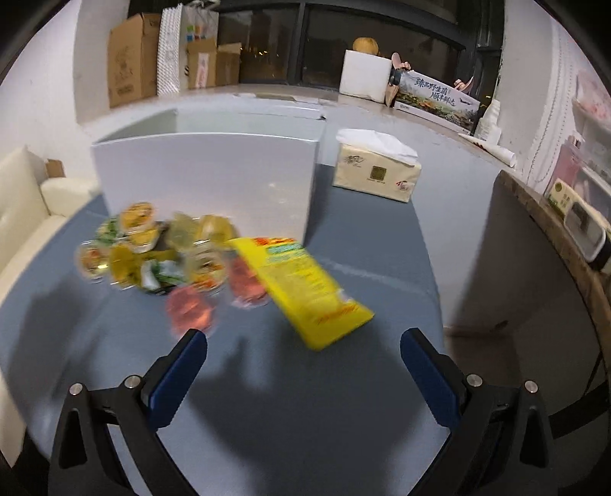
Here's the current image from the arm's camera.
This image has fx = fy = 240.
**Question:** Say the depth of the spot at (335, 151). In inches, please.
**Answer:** 18.4in.

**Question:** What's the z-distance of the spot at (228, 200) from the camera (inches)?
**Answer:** 8.6in.

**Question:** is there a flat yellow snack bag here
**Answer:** Yes.

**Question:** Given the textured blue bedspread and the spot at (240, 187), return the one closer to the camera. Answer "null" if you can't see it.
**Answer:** null

